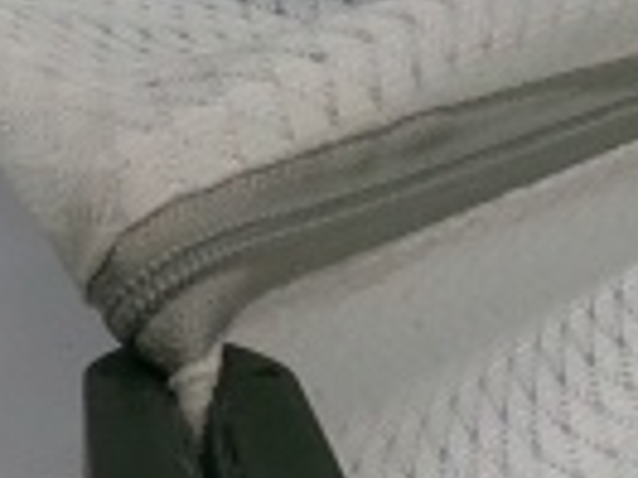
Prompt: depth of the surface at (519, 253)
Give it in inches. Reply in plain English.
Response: Close to 7.5 in.

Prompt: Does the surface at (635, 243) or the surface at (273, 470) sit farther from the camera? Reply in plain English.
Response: That would be the surface at (635, 243).

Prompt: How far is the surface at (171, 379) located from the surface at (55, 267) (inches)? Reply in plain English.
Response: Just about 3.4 in.

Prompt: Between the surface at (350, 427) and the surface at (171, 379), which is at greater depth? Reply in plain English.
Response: That would be the surface at (350, 427).

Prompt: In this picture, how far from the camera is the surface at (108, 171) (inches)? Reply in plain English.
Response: Looks like 4.4 in.

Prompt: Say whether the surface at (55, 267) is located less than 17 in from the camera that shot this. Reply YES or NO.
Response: YES

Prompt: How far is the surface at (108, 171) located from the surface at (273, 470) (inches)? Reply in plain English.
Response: Just about 1.7 in.

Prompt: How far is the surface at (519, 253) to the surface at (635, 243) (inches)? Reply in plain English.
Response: It's about 1.2 in.

